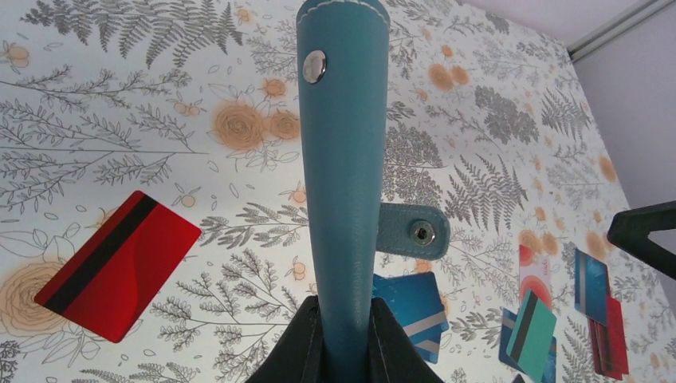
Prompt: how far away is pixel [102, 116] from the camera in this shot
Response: ~24.6cm.

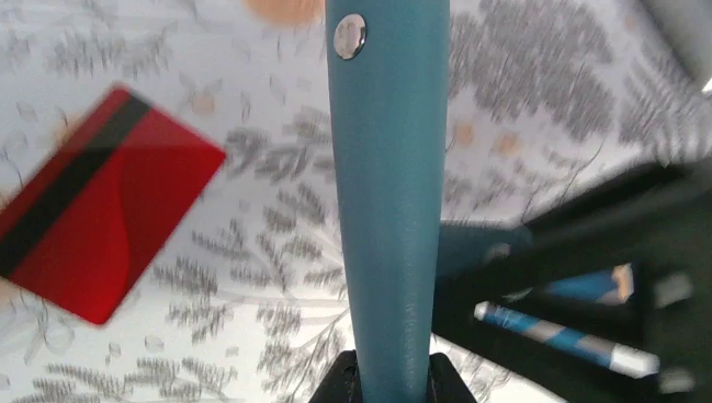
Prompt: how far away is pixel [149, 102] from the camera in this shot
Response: ~20.7cm.

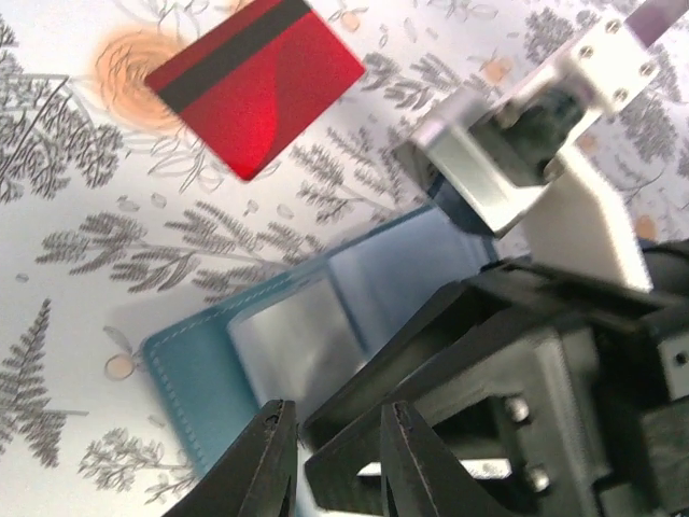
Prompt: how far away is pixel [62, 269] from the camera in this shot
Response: ~14.7cm.

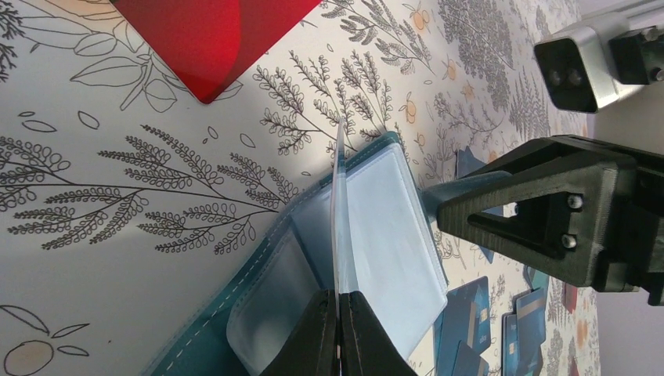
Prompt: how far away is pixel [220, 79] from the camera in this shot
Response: ~11.6cm.

